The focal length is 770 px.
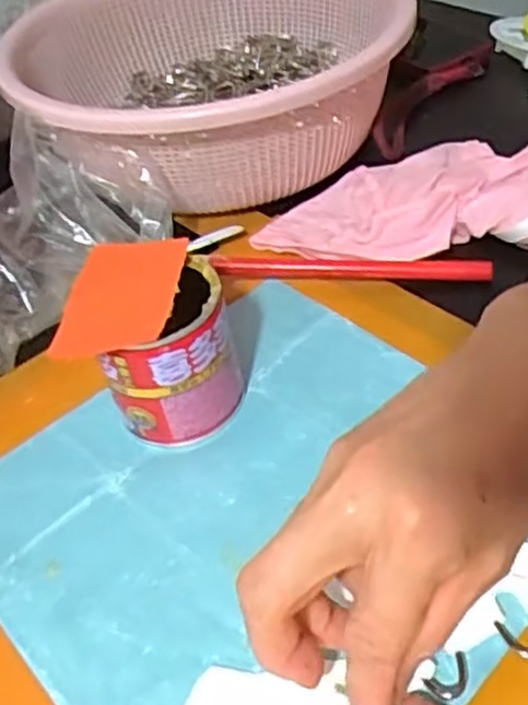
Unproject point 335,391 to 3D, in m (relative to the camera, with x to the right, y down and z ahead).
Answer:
(0.036, 0.020, 0.395)

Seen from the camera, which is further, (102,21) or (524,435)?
(102,21)

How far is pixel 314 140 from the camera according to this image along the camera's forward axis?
1.547 feet

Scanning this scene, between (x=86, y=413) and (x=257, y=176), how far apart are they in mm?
182

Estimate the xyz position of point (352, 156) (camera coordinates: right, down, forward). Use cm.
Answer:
(6.1, -13.5, 52.4)

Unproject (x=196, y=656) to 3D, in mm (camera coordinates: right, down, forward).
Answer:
(-26, 116, 310)

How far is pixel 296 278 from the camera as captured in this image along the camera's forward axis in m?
0.457

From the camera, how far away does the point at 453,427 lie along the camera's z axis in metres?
0.251

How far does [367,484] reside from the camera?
0.241 meters

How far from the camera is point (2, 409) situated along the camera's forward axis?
1.394ft

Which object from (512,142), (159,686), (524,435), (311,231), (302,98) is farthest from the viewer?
(512,142)

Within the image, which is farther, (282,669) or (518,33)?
(518,33)

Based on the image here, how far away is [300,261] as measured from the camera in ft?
1.493

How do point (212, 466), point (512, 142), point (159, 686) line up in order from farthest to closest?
point (512, 142) > point (212, 466) > point (159, 686)

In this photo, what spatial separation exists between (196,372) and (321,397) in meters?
0.073

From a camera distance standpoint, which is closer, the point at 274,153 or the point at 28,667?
the point at 28,667

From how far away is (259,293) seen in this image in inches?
18.03

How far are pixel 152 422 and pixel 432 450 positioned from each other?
0.549 feet

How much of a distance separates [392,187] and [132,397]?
0.235 m

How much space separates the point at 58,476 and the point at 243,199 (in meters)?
0.213

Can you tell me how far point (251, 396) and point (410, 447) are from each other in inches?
6.51

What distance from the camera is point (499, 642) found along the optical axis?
29.2cm

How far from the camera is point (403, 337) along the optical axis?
41.8 cm
